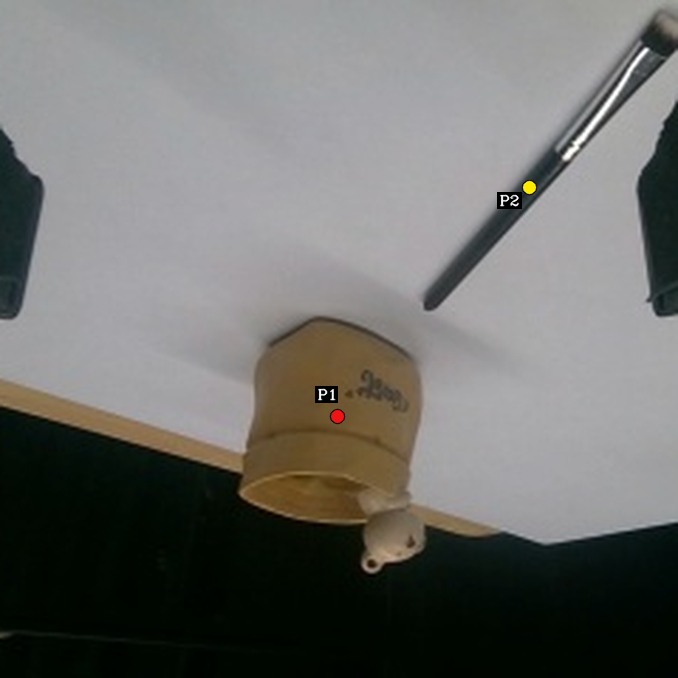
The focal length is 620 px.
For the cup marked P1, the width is 3.0 inches.
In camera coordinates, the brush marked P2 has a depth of 8.3 inches.
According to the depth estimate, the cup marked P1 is 10.6 inches from the camera.
